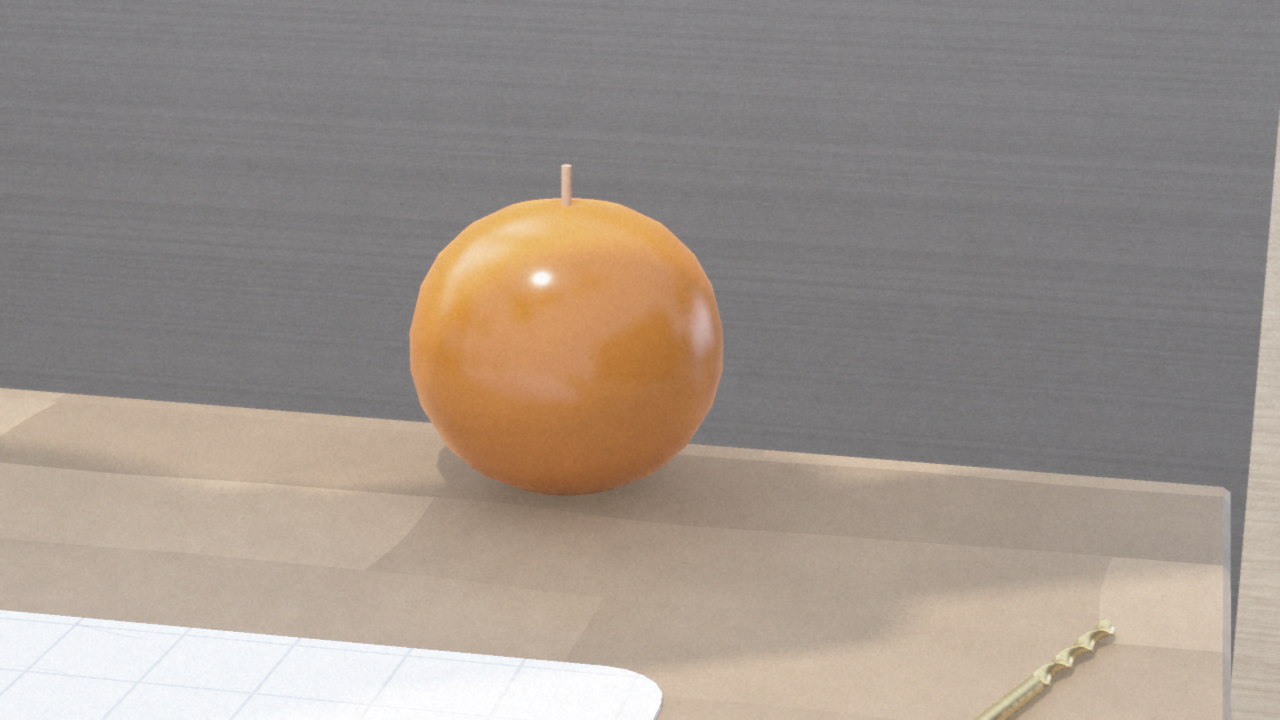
In camera coordinates, the spot at (443, 408) has a depth of 616 millimetres.
The z-distance from the camera to the spot at (619, 480) is 623 millimetres.
In camera coordinates, the spot at (588, 184) has a depth of 837 millimetres.
In this image, the depth of the spot at (616, 295) is roughly 601 millimetres.
The camera sees the spot at (959, 445) at a depth of 834 millimetres.
The spot at (674, 199) lies at roughly 832 millimetres from the camera.
From the lens, the spot at (938, 293) is about 821 millimetres away.
